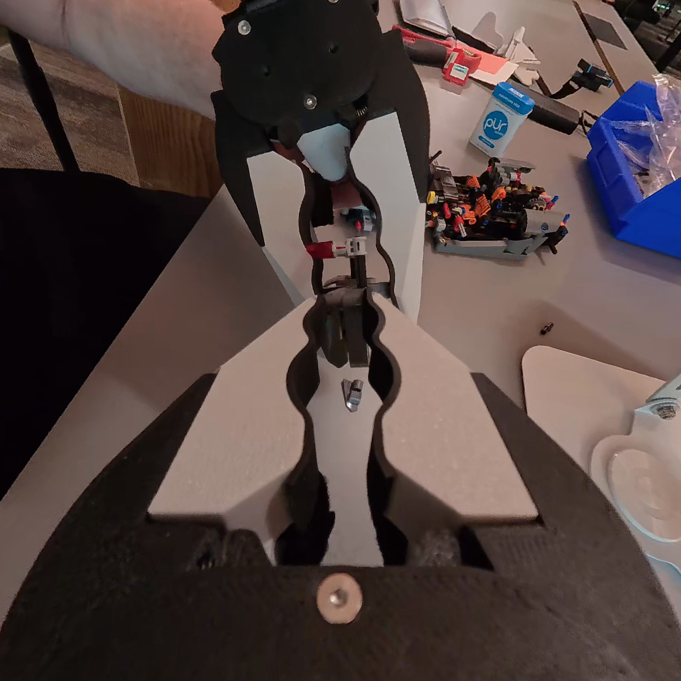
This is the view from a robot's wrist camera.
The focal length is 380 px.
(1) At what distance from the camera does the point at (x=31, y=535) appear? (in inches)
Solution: 7.6 inches
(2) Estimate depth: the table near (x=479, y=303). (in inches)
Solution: 13.9 inches
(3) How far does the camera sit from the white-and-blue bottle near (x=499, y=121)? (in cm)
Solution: 47.3 centimeters
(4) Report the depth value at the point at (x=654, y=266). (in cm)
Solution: 45.0 centimeters
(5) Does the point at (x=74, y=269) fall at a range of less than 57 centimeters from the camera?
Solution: yes
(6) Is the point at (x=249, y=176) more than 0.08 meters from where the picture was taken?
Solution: yes
